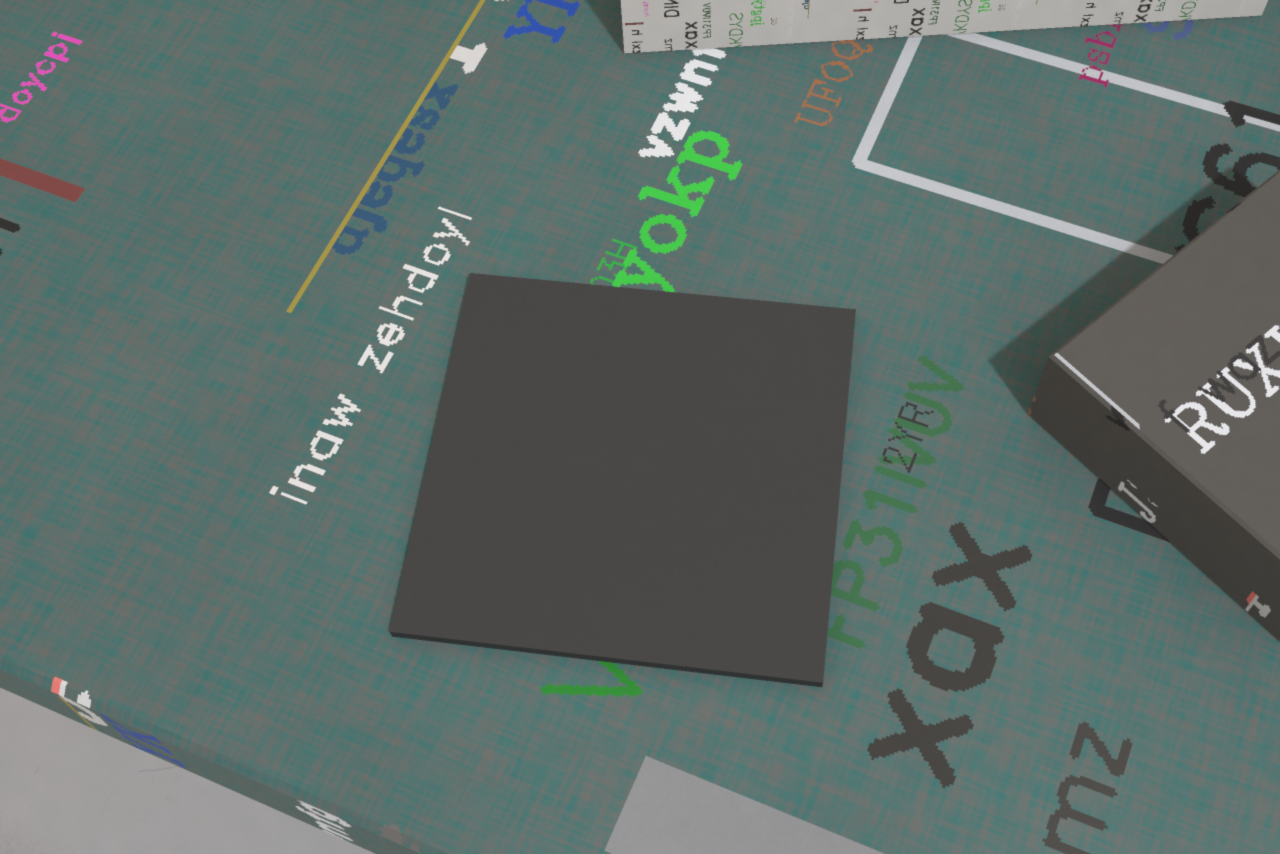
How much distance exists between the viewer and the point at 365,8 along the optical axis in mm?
445

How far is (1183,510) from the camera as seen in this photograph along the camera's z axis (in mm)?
347

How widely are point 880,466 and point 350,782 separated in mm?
138

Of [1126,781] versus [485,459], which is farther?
[485,459]

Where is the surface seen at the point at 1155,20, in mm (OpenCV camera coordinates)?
(138, -109, 431)

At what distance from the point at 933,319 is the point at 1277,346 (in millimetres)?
79

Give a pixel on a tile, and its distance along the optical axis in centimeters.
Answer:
(634, 480), 36.9 centimeters

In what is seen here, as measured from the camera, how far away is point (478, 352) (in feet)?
1.271

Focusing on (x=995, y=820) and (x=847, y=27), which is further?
(x=847, y=27)

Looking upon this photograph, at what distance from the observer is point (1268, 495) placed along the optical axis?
33.5 cm

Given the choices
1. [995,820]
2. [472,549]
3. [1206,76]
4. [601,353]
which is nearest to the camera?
[995,820]

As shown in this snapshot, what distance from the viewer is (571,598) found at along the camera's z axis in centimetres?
35.6

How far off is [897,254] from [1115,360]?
0.069m

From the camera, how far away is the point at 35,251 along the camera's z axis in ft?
1.347

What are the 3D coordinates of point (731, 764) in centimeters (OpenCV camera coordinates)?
(1.9, 7.1, 34.0)

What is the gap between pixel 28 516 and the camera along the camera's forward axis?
1.228 ft

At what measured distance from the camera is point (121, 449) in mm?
382

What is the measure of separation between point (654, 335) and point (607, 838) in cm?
12.1
